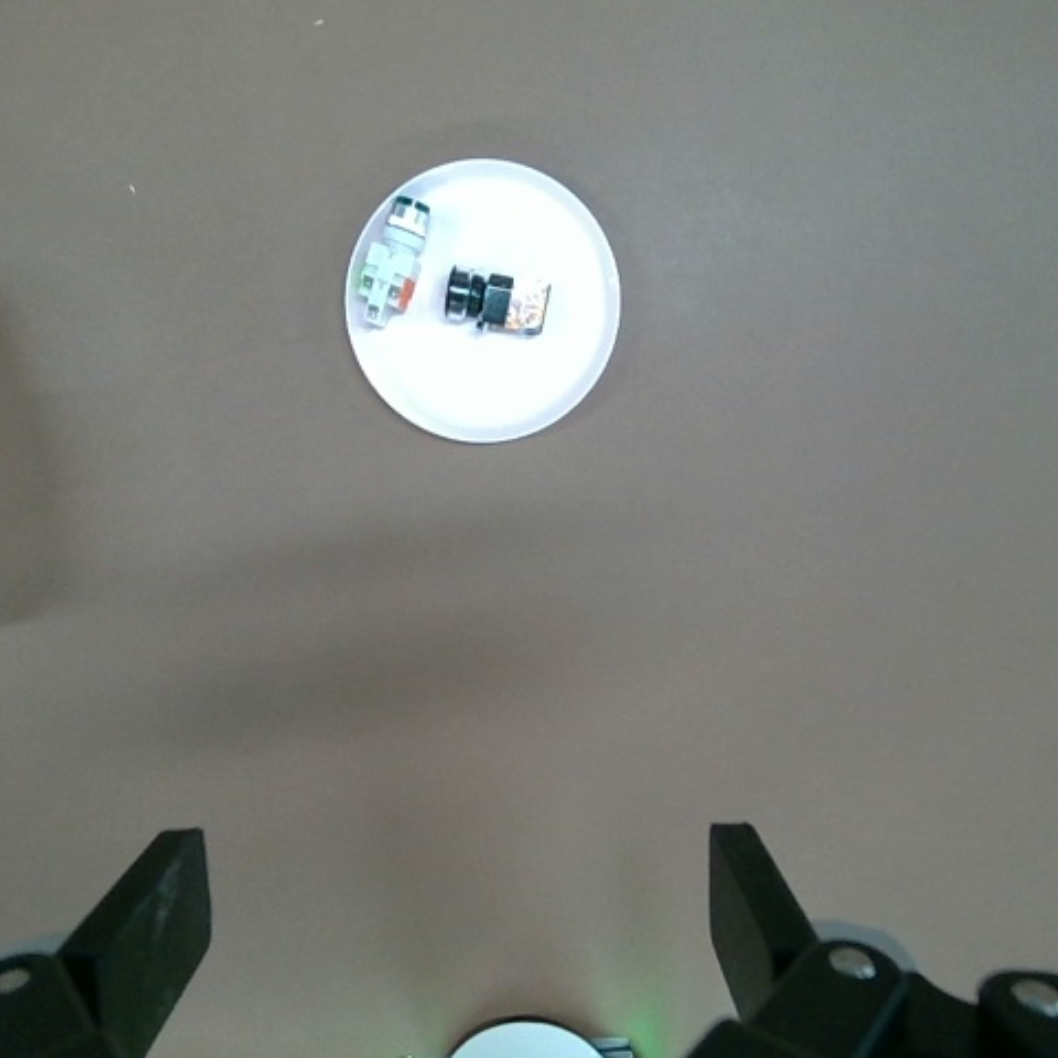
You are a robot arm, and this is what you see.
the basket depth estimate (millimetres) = no basket visible
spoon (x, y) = spoon not found
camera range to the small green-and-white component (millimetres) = 551
